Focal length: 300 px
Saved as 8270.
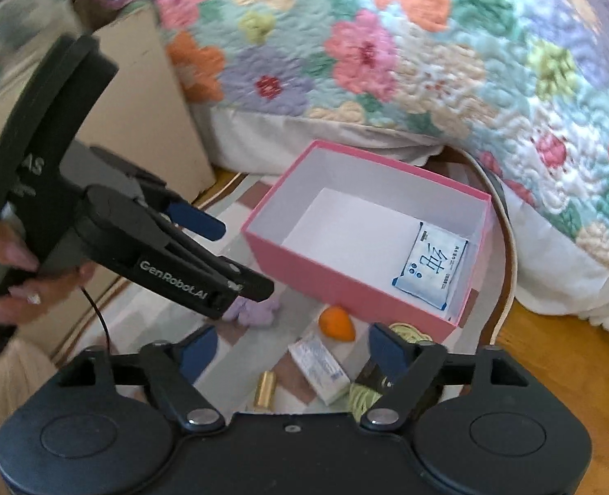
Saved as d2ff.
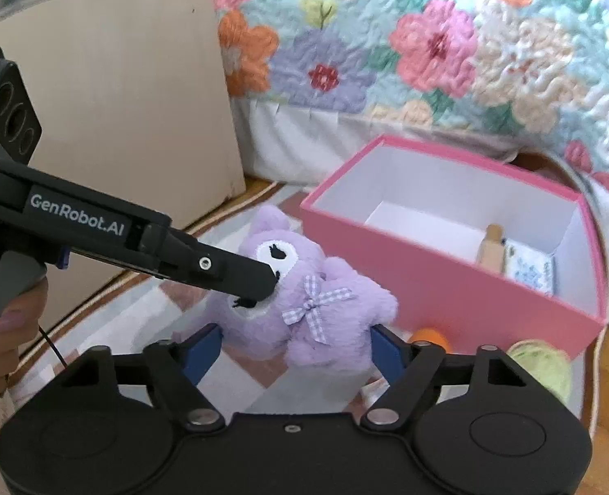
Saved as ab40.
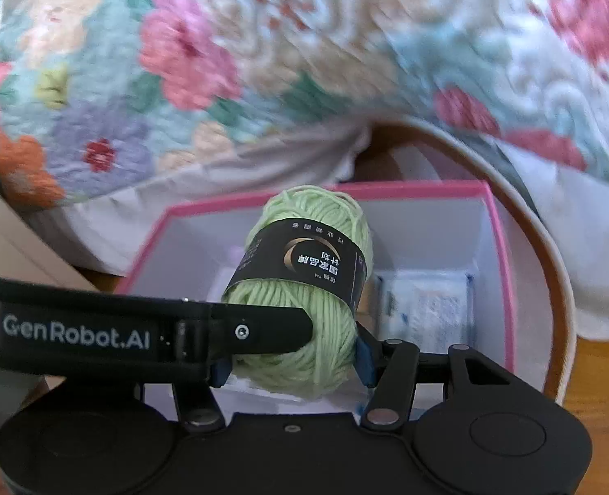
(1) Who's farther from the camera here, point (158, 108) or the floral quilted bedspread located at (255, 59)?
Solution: point (158, 108)
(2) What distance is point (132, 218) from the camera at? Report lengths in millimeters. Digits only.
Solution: 350
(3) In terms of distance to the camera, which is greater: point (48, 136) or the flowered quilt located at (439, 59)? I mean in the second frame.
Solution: flowered quilt located at (439, 59)
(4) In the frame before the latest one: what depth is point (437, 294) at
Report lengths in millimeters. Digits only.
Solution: 225
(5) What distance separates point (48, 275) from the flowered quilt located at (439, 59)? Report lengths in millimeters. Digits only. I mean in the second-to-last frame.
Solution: 588
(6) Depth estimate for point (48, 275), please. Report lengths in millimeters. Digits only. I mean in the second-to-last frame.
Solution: 278
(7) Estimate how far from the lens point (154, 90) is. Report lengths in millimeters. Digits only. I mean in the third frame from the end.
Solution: 392
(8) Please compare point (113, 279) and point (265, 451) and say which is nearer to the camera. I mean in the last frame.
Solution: point (265, 451)
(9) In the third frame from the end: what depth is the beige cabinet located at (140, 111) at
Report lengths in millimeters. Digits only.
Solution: 391
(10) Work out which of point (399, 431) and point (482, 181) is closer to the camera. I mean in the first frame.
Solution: point (399, 431)
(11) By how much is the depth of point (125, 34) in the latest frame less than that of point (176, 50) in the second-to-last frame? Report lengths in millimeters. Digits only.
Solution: 82
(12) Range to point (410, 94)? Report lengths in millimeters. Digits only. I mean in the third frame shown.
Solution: 166
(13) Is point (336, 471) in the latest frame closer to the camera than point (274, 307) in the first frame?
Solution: yes
